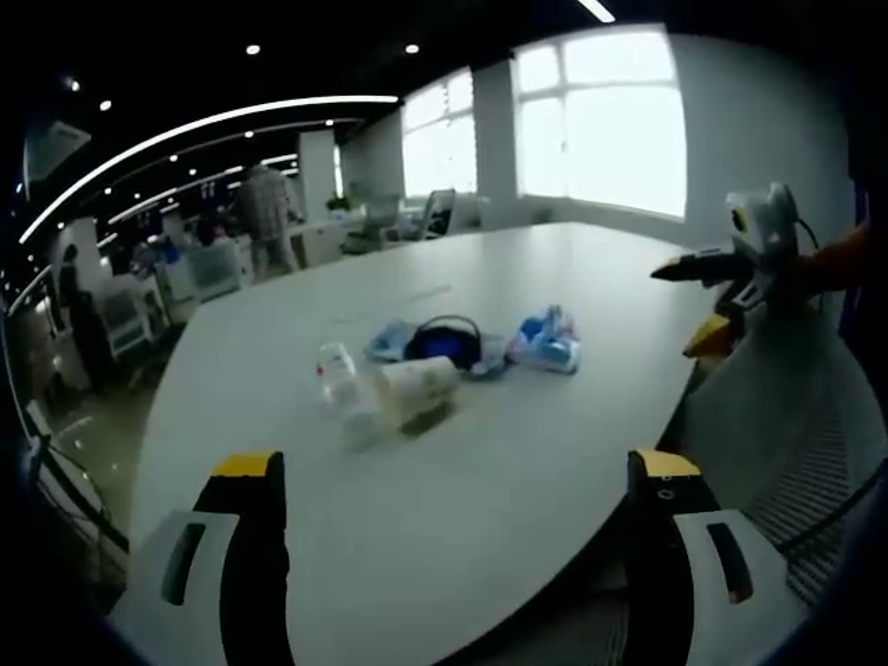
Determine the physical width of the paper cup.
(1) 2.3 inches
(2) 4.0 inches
1

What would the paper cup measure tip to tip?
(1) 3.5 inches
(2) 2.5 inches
1

